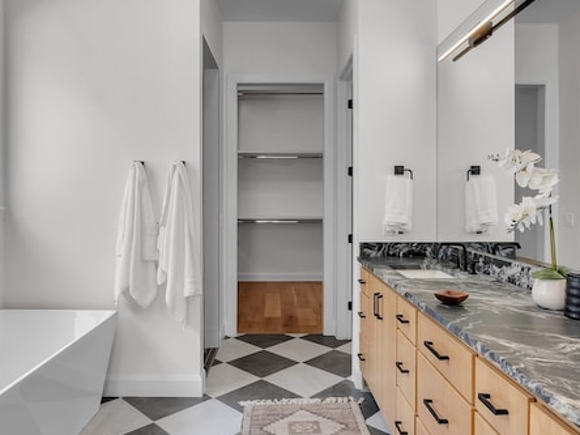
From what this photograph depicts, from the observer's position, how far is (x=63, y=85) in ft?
8.51

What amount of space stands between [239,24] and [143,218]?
6.65 ft

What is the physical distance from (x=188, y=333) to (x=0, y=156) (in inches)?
60.5

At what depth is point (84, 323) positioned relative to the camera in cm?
246

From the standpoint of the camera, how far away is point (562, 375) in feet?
3.04

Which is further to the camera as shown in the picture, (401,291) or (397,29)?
(397,29)

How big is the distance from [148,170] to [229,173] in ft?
3.64

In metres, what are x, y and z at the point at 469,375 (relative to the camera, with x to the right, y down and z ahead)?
(0.49, 0.43, 1.22)

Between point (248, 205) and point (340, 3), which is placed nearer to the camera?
point (340, 3)

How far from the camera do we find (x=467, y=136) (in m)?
2.38

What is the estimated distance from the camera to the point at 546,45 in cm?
167

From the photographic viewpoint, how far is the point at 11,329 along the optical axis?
2.38m

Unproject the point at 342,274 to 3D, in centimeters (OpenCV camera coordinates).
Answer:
(43, 46, 358)

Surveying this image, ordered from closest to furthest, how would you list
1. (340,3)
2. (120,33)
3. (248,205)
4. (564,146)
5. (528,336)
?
(528,336) < (564,146) < (120,33) < (340,3) < (248,205)

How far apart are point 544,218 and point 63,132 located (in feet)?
8.36

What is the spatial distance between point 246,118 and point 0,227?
313 centimetres

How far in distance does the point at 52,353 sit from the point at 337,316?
2.22 m

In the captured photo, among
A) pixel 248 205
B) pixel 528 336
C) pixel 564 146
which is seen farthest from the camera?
pixel 248 205

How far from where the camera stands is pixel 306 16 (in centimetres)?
356

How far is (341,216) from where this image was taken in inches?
140

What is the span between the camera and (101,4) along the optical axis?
259cm

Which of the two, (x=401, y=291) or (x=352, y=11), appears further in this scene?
(x=352, y=11)

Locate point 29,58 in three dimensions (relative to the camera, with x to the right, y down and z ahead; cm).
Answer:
(-156, -95, 258)
